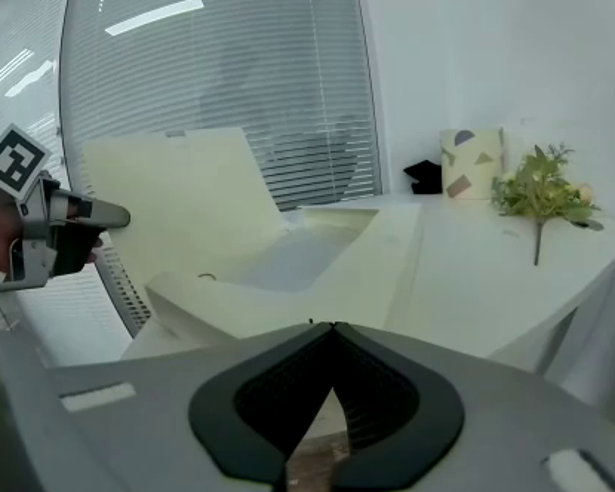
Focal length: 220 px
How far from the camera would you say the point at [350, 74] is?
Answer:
About 569 mm from the camera.
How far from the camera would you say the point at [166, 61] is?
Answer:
About 512 mm from the camera.
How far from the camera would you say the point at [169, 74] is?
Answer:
About 531 mm from the camera.
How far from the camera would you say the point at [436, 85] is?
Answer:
About 548 mm from the camera.
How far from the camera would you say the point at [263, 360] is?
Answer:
About 77 mm from the camera.
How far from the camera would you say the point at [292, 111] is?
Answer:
About 608 mm from the camera.
